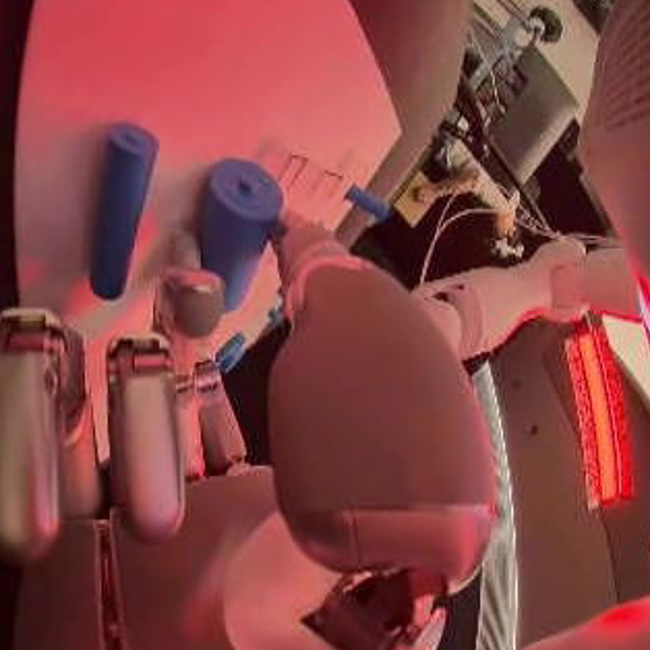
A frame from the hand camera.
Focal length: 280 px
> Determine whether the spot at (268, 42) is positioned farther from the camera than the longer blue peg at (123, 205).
Yes
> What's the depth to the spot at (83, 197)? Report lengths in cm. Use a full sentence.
In this image, the depth of the spot at (83, 197) is roughly 6 centimetres.
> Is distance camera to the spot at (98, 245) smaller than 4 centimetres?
No
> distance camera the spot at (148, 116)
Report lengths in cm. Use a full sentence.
Seen from the camera, the spot at (148, 116) lies at a depth of 6 centimetres.
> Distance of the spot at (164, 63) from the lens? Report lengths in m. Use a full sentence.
From the lens, the spot at (164, 63) is about 0.06 metres away.
